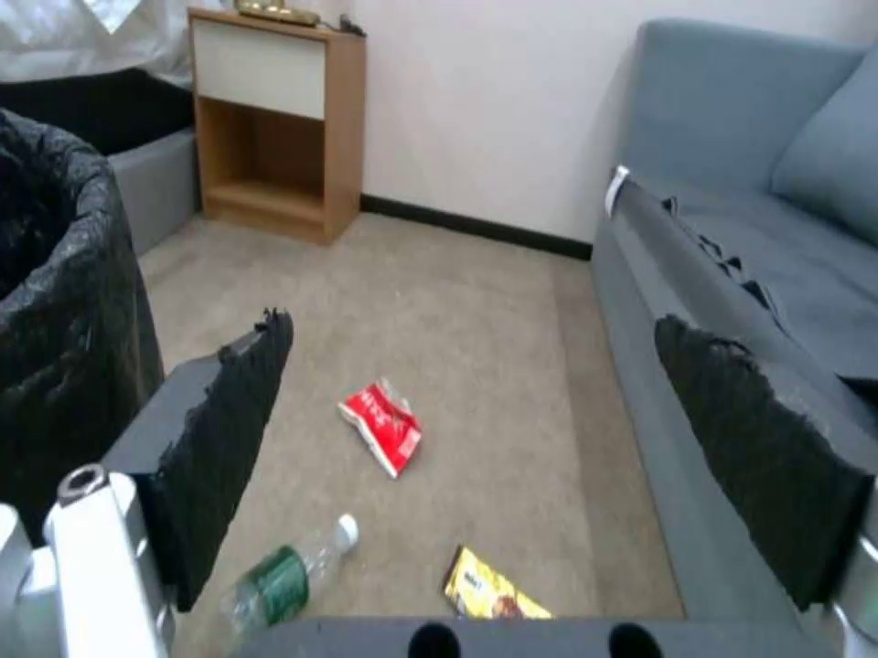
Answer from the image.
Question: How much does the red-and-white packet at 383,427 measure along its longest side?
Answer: around 15.3 cm

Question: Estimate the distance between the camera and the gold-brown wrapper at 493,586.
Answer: Maybe 56.1 cm.

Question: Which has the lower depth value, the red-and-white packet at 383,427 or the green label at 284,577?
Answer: I'd say the green label.

